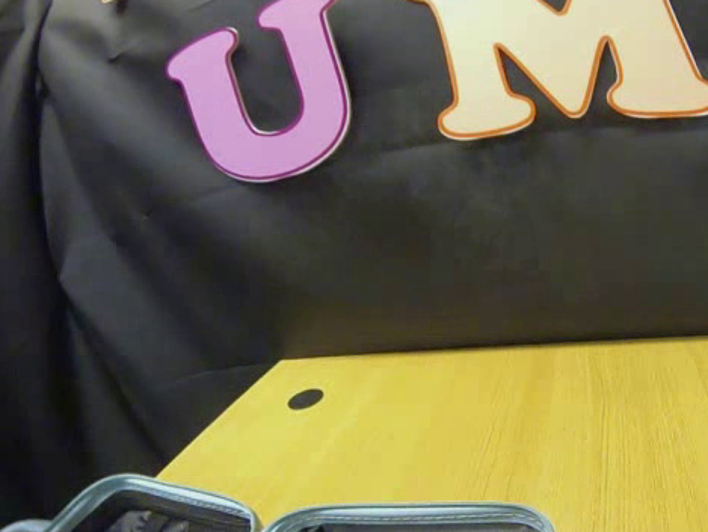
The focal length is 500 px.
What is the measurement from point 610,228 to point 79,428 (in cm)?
101.3

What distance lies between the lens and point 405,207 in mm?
683

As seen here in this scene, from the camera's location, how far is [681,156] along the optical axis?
1.757 ft

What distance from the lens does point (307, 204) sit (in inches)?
28.79

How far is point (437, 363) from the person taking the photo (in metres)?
0.70

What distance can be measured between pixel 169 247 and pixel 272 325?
25.3 centimetres

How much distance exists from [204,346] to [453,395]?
1.645 ft

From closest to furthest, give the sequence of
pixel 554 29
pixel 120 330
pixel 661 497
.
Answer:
pixel 661 497 → pixel 554 29 → pixel 120 330

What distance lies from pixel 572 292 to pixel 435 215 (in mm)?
230

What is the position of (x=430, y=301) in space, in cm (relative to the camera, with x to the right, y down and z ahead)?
(11.4, 5.9, 71.0)

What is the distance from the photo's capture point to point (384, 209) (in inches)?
27.35

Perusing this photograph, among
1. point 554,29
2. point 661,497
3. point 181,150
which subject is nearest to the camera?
point 661,497

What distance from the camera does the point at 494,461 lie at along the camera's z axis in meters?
0.45

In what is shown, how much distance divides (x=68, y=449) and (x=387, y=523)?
0.77 metres

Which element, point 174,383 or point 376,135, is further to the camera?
point 174,383

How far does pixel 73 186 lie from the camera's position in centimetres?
84.9

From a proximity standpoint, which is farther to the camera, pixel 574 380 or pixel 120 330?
pixel 120 330

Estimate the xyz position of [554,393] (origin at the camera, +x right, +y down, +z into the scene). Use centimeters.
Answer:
(24.9, 17.5, 54.2)

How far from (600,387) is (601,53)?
20.21 inches

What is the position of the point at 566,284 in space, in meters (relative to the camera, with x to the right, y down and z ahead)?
(0.296, 0.021, 0.635)

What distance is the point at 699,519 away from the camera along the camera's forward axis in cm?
27.6

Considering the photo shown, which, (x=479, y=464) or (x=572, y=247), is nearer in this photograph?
(x=479, y=464)

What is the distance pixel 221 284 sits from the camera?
2.704 feet
